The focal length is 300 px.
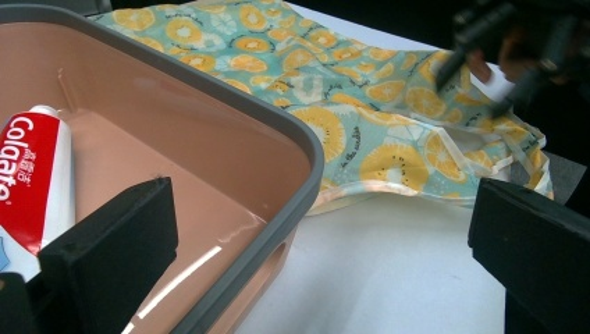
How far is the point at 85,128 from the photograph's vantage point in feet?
0.845

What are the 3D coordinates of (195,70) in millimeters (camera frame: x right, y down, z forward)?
(-59, -58, 182)

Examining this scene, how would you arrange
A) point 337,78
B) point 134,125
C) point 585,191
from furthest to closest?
point 585,191
point 337,78
point 134,125

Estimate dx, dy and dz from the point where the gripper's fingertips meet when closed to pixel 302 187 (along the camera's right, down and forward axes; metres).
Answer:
(-0.007, 0.002, 0.021)

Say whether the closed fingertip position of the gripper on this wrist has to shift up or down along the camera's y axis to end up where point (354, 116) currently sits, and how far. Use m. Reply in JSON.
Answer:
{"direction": "up", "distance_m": 0.048}

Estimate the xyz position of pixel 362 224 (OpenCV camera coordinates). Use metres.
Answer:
(0.051, 0.043, 0.224)

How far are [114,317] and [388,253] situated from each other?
0.180 m

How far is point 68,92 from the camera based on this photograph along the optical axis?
0.259m

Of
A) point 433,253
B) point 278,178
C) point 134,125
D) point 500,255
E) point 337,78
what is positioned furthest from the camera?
point 337,78

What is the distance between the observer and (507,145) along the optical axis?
263mm

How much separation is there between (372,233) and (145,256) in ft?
0.574

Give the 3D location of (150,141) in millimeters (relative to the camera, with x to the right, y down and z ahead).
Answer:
(-117, -21, 246)

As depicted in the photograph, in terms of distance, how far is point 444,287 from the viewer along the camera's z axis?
0.194m

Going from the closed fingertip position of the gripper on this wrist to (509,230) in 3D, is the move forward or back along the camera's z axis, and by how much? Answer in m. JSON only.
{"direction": "back", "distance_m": 0.040}

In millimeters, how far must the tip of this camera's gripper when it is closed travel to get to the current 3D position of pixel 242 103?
83

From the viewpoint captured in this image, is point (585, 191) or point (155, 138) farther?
point (585, 191)

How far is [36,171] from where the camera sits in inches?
7.05

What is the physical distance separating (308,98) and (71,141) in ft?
0.707

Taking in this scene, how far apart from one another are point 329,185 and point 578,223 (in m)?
0.174

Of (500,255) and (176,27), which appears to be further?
(176,27)

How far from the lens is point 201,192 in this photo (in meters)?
0.225

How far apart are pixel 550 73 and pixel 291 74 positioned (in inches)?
9.20

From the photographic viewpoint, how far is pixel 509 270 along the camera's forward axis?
7.4cm

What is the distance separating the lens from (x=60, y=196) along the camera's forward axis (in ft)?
0.592

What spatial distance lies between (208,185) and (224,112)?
0.236 ft

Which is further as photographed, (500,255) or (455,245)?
(455,245)

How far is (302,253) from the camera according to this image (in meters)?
0.201
